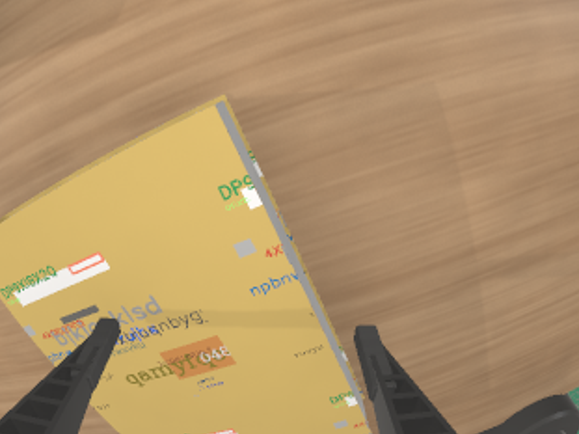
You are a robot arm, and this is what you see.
[INFO] more distant of the surface at (17, 133) / the surface at (468, 306): the surface at (468, 306)
[INFO] more distant of the surface at (483, 135) / the surface at (205, 215): the surface at (483, 135)
[INFO] sensor-to-book at (183, 302) distance: 14 cm
[INFO] the surface at (363, 86) camera range: 14 cm
[INFO] depth at the surface at (49, 81): 13 cm
[INFO] the surface at (498, 75) distance to camera: 14 cm
